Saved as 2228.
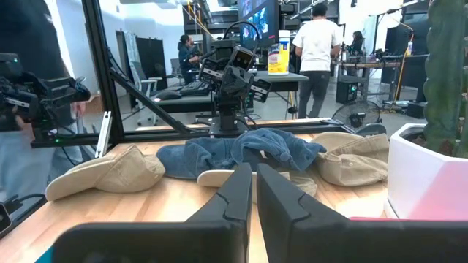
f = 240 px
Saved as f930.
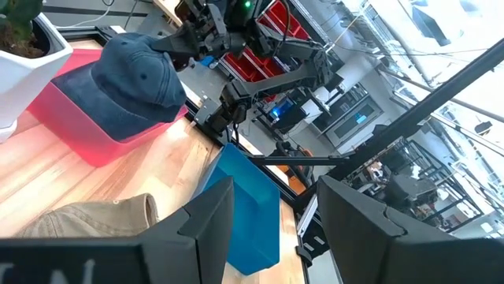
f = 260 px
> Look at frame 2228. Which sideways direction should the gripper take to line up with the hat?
Left.
